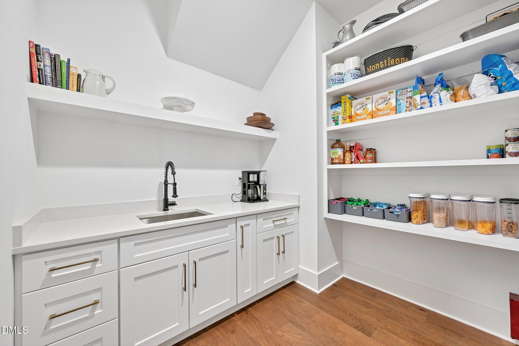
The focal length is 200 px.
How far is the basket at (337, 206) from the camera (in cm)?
229.3
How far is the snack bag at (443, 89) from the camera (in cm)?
161.9
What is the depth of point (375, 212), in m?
1.988
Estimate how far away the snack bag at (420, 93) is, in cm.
165.1
